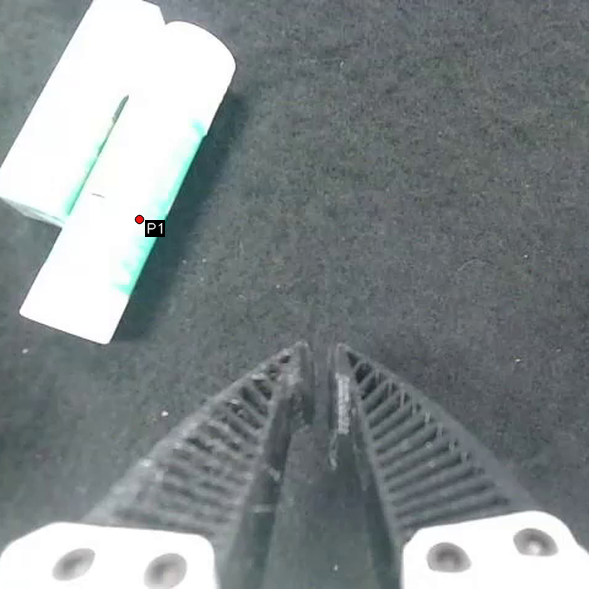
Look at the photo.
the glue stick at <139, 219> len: 0.082 m.
